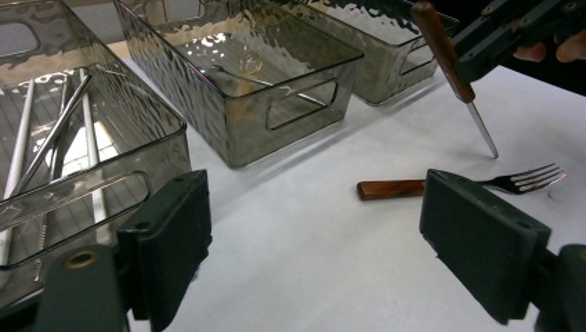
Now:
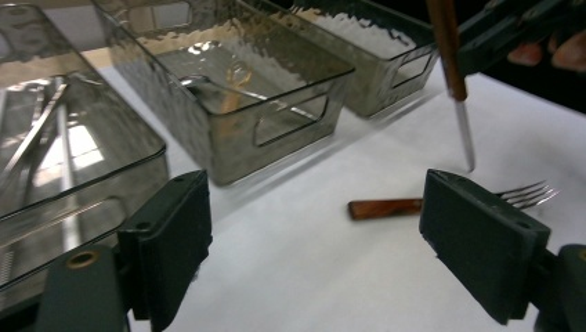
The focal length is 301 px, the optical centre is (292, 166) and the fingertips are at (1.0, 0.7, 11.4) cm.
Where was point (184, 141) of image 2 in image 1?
[200, 127]
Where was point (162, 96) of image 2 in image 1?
[179, 83]
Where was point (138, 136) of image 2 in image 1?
[158, 119]
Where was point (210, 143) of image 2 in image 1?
[225, 125]
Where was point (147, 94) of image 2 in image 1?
[164, 83]
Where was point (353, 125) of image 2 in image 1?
[362, 111]
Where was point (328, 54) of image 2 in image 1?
[337, 41]
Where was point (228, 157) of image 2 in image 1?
[242, 139]
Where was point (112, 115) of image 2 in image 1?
[132, 102]
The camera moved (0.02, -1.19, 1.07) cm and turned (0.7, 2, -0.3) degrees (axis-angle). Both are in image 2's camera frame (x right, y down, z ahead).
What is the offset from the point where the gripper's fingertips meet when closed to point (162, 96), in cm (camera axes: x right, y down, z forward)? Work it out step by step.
Same point in image 1: (179, 83)
Lens distortion: small, but there's too little parallax to triangulate reliably
Estimated depth ~ 26.8 cm
Right of the camera = (x - centre x) * depth / focal length = (162 - 292) * 26.8 / 301 = -11.6 cm
Down from the camera = (y - centre y) * depth / focal length = (96 - 166) * 26.8 / 301 = -6.2 cm
Offset = (right, down, depth) - fingertips = (-11.6, -6.2, 26.8) - (1.0, 0.7, 11.4) = (-12.6, -6.9, 15.4) cm
Would the fingertips close on that exact spot? no
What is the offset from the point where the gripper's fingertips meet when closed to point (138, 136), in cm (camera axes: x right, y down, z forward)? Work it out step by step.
Same point in image 1: (158, 119)
Lens distortion: small
With the camera's turn undone = (158, 119) rotated by (-0.7, -2, 0.3) degrees = (146, 121)
Disparity in y = 121 - 136 = -15 px
Pixels from centre = 121 - 166 = -45 px
Depth = (focal length * move down - pixels from centre * move ahead) / disparity = (301 * (-1.19) - (-45) * 1.07) / (-15) = (-358.19 - (-48.15)) / (-15) = -310.04 / (-15) = 20.7 cm
Right of the camera = (x - centre x) * depth / focal length = (138 - 292) * 20.7 / 301 = -10.6 cm
Down from the camera = (y - centre y) * depth / focal length = (136 - 166) * 20.7 / 301 = -2.1 cm
Offset = (right, down, depth) - fingertips = (-10.6, -2.1, 20.7) - (1.0, 0.7, 11.4) = (-11.6, -2.8, 9.3) cm
Would the fingertips close on that exact spot? no
